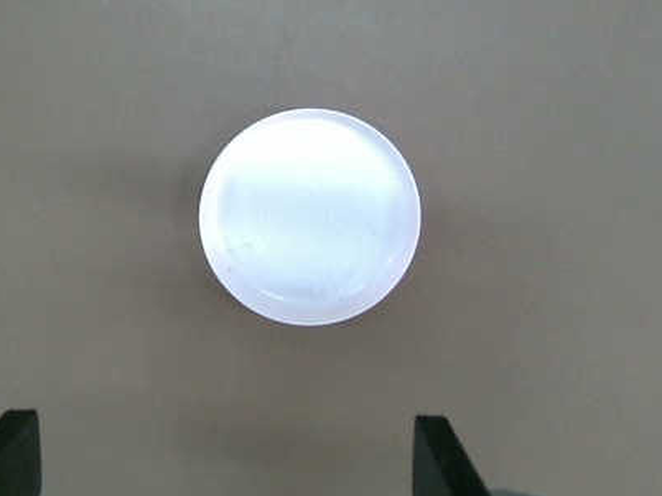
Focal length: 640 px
Between the pink plate at 308,218 and pixel 480,66, the distance is 191mm.
The pink plate at 308,218 sits 549mm from the camera.
The z-distance from the camera to pixel 351,406 is 599mm.
Measured from the camera, pixel 374,56 is 524mm away.
Pixel 534,175 sits 558mm from the camera.
The camera is separated from pixel 480,66 by 532mm.
